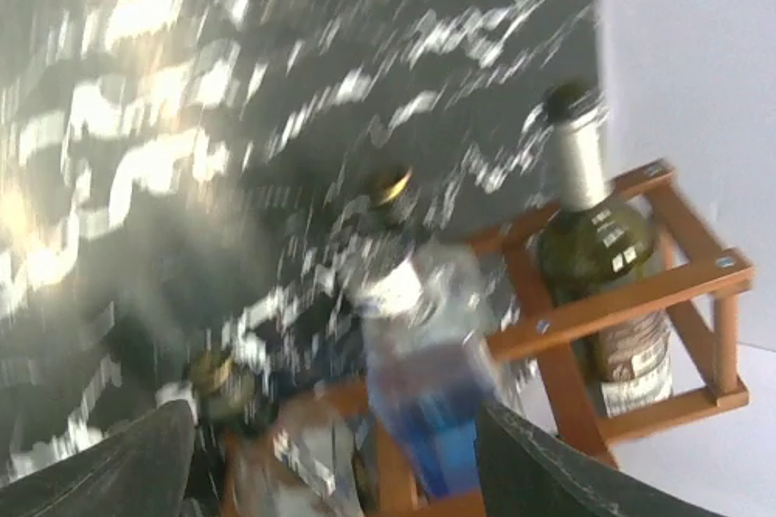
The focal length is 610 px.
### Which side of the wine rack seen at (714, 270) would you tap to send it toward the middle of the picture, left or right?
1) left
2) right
2

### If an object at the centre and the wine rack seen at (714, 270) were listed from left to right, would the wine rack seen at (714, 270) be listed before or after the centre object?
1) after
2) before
1

